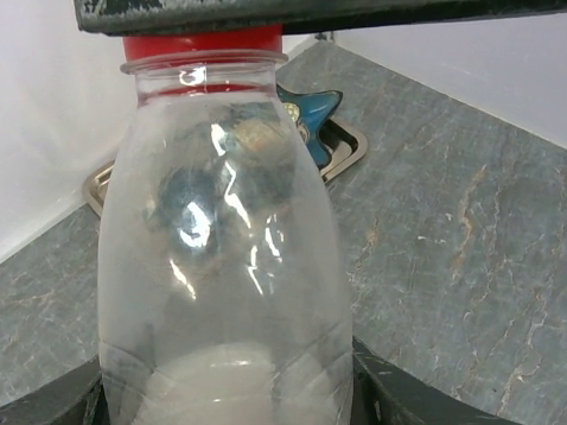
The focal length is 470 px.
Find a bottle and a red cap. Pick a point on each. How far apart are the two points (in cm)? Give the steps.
Bottle: at (227, 316), depth: about 8.1 cm
Red cap: at (257, 37), depth: about 7.9 cm
Gap in the image plane: about 4.8 cm
Depth gap = 8.1 - 7.9 = 0.2 cm
Distance = sqrt(gap in the image plane^2 + depth gap^2) = sqrt(4.8^2 + 0.2^2) = 4.8 cm
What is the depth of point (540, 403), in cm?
43.3
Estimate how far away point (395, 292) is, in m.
0.517
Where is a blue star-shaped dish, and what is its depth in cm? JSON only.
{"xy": [311, 110], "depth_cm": 64.0}
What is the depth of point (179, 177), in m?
0.080
